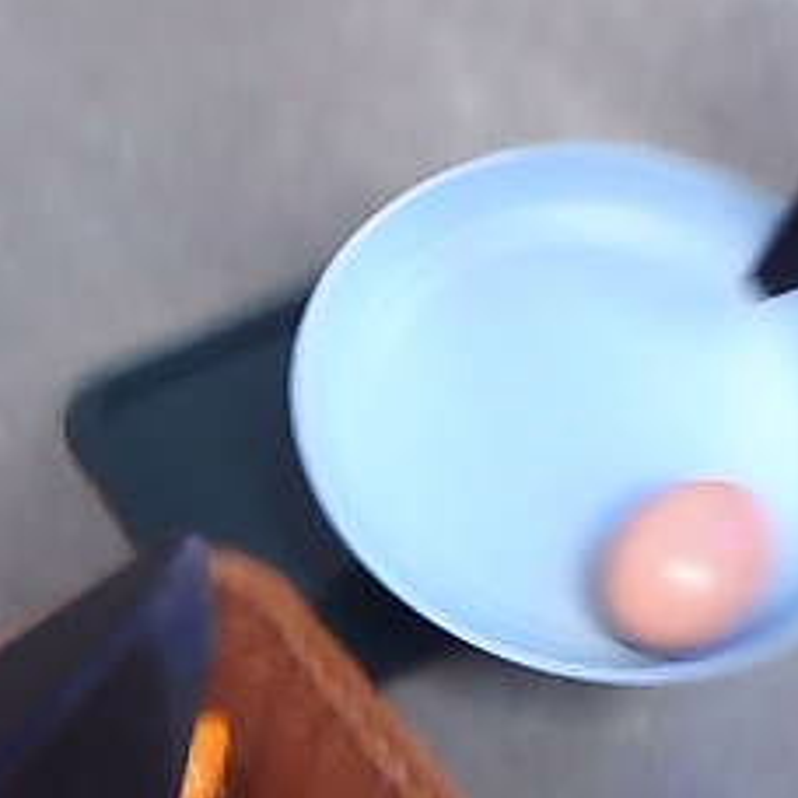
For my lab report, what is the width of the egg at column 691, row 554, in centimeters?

It measures about 5.7 cm.

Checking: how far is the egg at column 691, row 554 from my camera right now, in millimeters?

It's 535 mm away.

